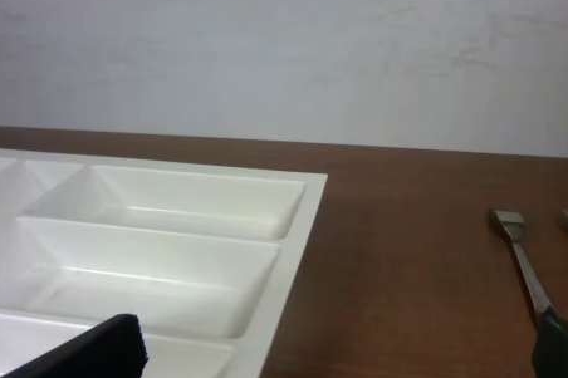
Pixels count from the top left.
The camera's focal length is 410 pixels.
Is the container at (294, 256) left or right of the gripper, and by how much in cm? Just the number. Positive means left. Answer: 3.1
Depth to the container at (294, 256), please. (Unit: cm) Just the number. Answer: 31.0
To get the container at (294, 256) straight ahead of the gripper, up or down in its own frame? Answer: down
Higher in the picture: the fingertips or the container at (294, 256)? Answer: the container at (294, 256)
